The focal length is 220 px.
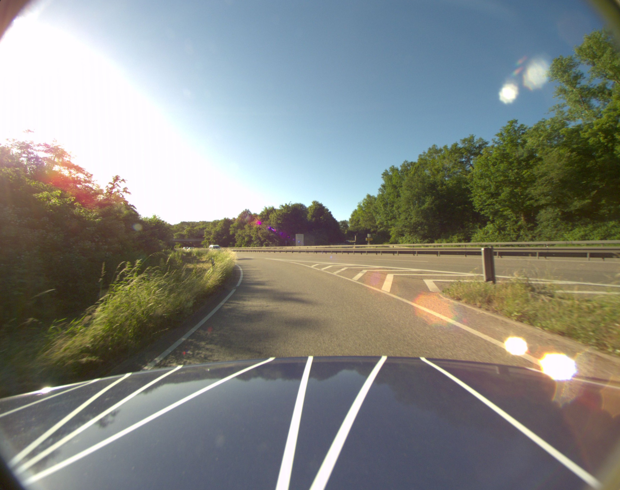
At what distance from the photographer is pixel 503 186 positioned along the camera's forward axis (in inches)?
1284

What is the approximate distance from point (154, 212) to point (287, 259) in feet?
68.6

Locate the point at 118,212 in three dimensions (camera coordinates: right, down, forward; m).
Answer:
(-11.39, -2.09, 12.89)

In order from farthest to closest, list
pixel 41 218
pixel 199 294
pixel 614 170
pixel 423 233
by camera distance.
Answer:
pixel 423 233 → pixel 614 170 → pixel 41 218 → pixel 199 294

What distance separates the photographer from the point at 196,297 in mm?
5254

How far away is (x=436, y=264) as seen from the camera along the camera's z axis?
12890 mm

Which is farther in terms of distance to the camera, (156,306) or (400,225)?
(400,225)

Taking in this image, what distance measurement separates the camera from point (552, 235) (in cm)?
2607

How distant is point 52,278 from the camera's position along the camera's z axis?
5.83 metres

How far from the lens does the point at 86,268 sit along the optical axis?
651 cm

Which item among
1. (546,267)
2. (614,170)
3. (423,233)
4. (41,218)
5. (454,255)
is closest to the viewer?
(41,218)

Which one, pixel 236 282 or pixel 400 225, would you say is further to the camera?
pixel 400 225

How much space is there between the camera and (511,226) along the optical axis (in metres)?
30.0

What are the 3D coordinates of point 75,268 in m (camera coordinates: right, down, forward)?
(-7.03, 0.64, 6.50)

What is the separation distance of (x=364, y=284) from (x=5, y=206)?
483 inches

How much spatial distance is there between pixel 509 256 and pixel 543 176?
19594mm

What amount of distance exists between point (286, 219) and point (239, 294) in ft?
198

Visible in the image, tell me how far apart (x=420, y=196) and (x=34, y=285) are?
50036mm

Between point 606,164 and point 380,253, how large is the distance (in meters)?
28.2

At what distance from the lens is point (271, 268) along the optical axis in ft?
49.6

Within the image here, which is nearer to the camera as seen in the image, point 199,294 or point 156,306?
point 156,306

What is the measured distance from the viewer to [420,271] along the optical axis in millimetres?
10638

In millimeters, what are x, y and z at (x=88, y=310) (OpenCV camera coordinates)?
(-6280, 1786, 6126)
